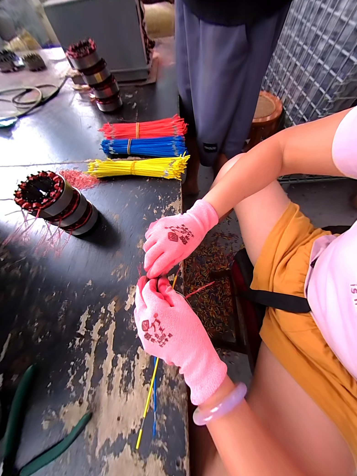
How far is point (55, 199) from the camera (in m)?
0.282
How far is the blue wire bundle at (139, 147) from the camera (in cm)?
44.8
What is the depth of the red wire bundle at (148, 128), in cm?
47.4
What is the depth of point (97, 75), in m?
0.462
